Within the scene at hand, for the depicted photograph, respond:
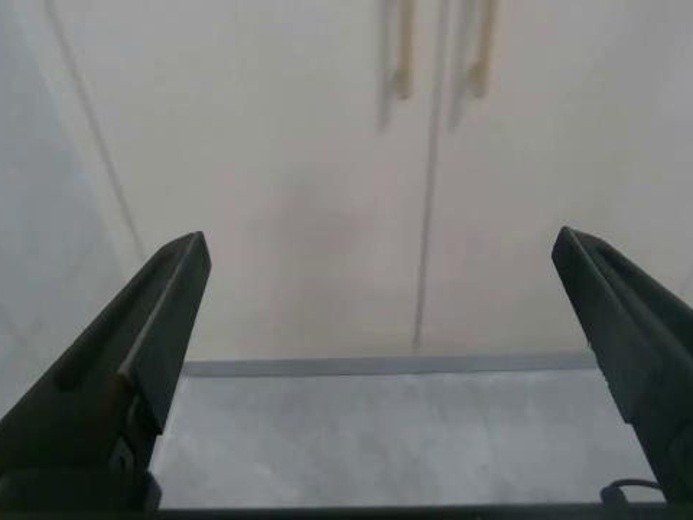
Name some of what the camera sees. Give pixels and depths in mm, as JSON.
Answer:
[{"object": "floor", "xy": [380, 434], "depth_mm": 824}]

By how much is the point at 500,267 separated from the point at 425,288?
11.4cm

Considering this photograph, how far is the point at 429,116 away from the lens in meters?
0.559

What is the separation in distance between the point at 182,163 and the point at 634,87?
1.789 ft

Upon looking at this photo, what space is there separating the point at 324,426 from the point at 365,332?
7.76 inches

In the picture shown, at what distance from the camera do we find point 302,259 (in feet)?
2.253

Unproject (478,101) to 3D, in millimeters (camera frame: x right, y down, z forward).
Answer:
(152, -183, 549)

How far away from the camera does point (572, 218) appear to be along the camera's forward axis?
0.650 meters

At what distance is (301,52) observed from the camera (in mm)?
515

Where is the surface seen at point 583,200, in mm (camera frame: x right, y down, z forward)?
(317, -80, 631)

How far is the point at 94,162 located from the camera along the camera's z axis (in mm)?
596

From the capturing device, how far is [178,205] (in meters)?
0.632

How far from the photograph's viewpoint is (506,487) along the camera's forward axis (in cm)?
74.6

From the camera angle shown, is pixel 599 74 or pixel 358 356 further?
pixel 358 356

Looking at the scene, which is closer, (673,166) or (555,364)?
(673,166)

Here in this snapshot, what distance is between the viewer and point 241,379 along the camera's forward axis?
3.016 ft

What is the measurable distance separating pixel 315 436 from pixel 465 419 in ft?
0.881

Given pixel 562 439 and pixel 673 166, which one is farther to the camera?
pixel 562 439
